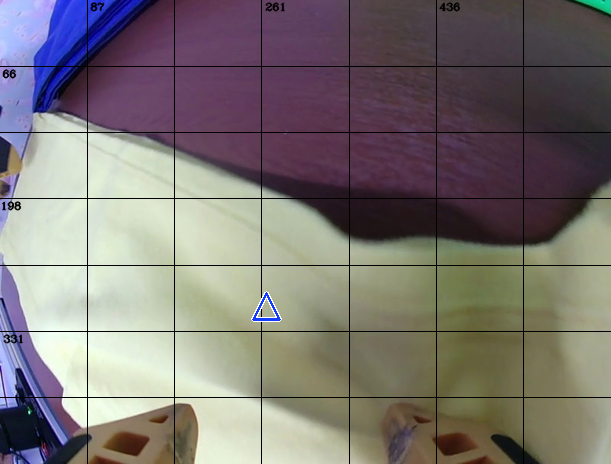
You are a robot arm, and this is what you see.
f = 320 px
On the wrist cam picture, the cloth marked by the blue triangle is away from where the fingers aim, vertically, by 11mm up.
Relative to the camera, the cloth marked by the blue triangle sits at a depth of 122mm.
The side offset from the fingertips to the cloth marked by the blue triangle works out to 15mm to the left.
